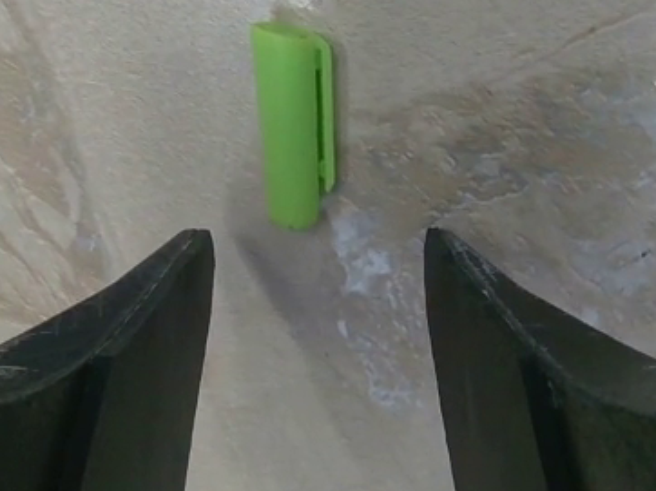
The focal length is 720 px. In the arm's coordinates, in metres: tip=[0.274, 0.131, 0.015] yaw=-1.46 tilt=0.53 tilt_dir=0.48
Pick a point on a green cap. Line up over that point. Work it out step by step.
Green cap: pixel (292, 124)
Spot straight below the gripper: (323, 227)
Offset right in the picture ≈ -0.005 m
Offset up in the picture ≈ 0.026 m
Picture right, in the arm's axes = (cos(yaw), sin(yaw)) = (cos(-1.46), sin(-1.46)) = (0.111, -0.994)
Picture up, in the arm's axes = (-sin(yaw), cos(yaw)) = (0.994, 0.111)
Move = offset right · picture right + offset up · picture up = -0.005 · (0.111, -0.994) + 0.026 · (0.994, 0.111) = (0.025, 0.008) m
Target = tip + move = (0.274, 0.131) + (0.025, 0.008) = (0.299, 0.139) m
Distance to move = √(0.025² + 0.008²) = 0.026 m
Lined up before the move (within 0.02 m)? 0.026 ≥ 0.02, so no
